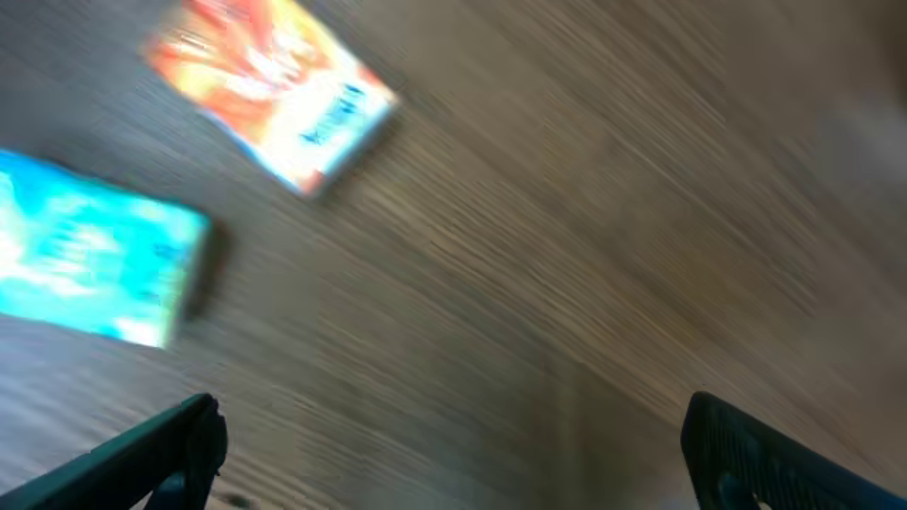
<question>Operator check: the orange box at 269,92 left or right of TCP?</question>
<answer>left</answer>
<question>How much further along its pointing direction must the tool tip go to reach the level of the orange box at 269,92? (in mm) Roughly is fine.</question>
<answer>around 100 millimeters</answer>
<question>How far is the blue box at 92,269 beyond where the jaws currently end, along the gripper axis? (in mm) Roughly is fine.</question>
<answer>around 64 millimeters</answer>
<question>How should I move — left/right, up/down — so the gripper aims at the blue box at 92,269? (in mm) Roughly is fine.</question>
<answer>120 millimeters to the left / 1 millimeter up</answer>
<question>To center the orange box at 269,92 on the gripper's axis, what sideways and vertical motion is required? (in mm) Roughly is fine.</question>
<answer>65 millimeters to the left, 53 millimeters up</answer>
